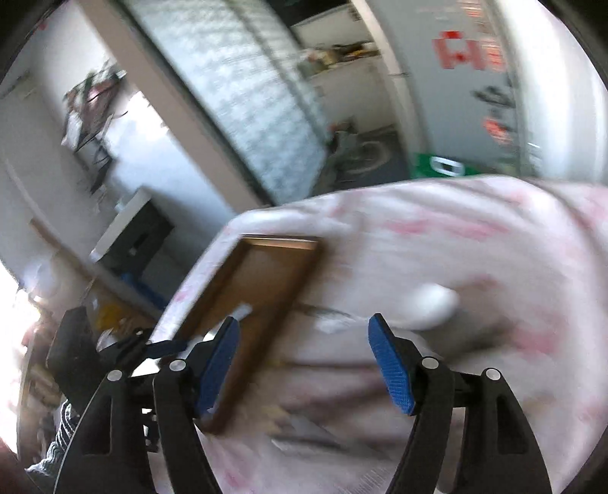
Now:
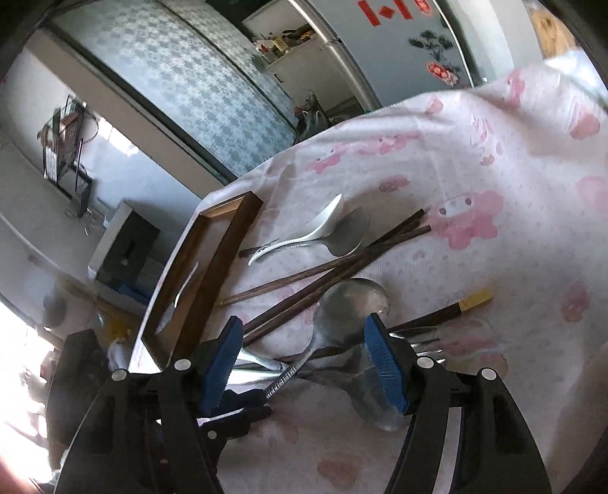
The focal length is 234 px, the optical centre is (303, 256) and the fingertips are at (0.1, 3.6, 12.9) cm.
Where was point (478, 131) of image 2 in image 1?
[561, 244]
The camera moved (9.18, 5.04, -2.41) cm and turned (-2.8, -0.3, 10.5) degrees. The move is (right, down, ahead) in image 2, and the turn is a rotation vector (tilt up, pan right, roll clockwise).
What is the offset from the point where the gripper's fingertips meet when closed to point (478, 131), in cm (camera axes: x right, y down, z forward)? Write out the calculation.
In image 1: (561, 244)
Lens distortion: too large to triangulate
Depth by eye ≈ 14.5 cm
Right of the camera ≈ 16.0 cm
Down from the camera ≈ -11.4 cm
From the fingertips = (right, down, depth) − fingertips = (16.0, -11.4, 14.5) − (0.1, 3.6, 12.9) = (15.9, -15.0, 1.6) cm
If I closed now, would that point be between the fingertips? no
